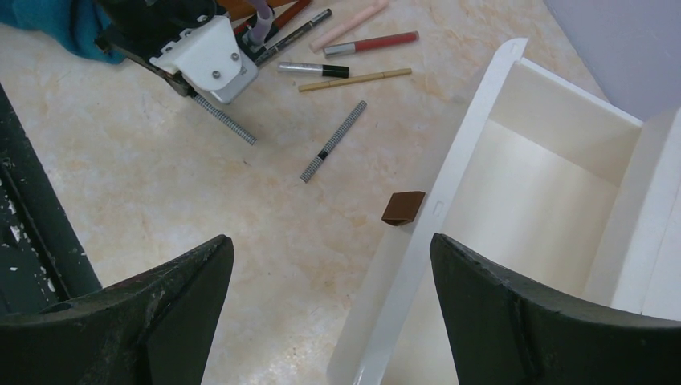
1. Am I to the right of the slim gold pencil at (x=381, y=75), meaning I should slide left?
No.
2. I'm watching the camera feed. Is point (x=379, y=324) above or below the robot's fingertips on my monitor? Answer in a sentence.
In the photo, point (x=379, y=324) is below the robot's fingertips.
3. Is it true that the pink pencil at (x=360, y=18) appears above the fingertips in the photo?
Yes.
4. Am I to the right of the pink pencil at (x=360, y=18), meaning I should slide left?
No.
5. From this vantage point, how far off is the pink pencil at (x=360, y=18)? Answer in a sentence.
It's roughly 46.2 cm from the lens.
